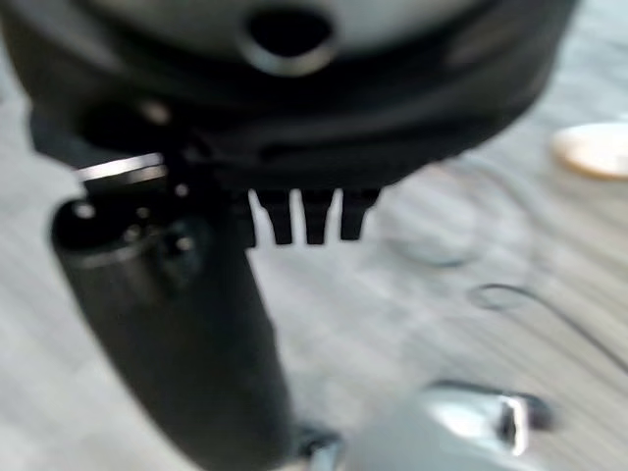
Seen from the camera, of the surface at (x=461, y=127) and the surface at (x=233, y=246) the further one is the surface at (x=461, y=127).
When the surface at (x=425, y=343) and the surface at (x=286, y=134) are compared by camera distance, the farther is the surface at (x=425, y=343).
The surface at (x=333, y=103) sits 9.3 cm from the camera.
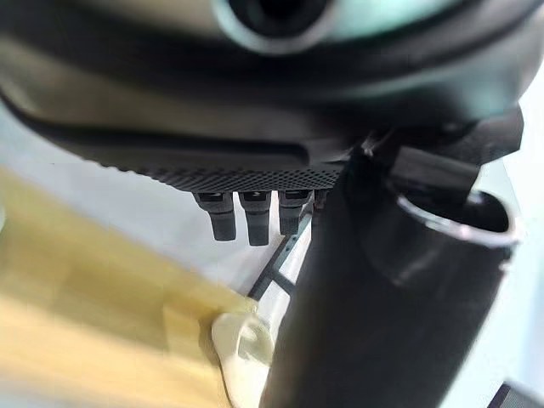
Seen from the camera, of the surface at (x=330, y=253) and the surface at (x=456, y=53) the further one is the surface at (x=330, y=253).
When the surface at (x=8, y=388) and the surface at (x=343, y=87) are compared by camera distance, the farther is the surface at (x=8, y=388).
The surface at (x=359, y=280) sits 6.5 cm from the camera.
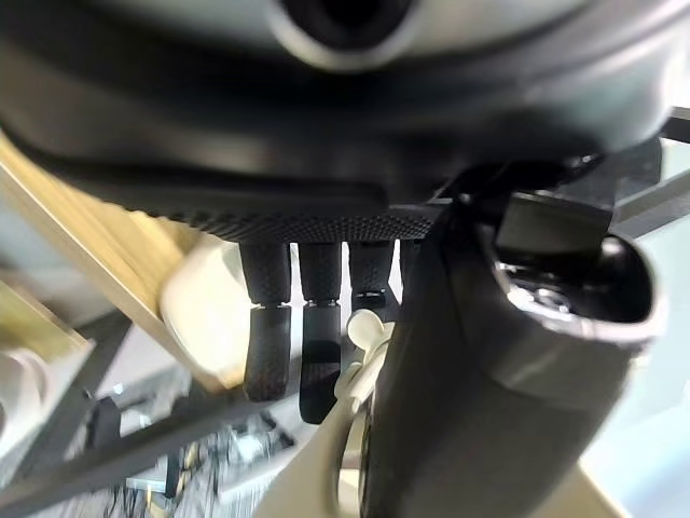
Seen from the camera, of the surface at (x=262, y=214) and the surface at (x=540, y=109) the further one is the surface at (x=262, y=214).
When the surface at (x=210, y=44) and the surface at (x=429, y=249) are compared by camera distance, the farther is the surface at (x=429, y=249).
The surface at (x=617, y=264) sits 5.8 cm from the camera.
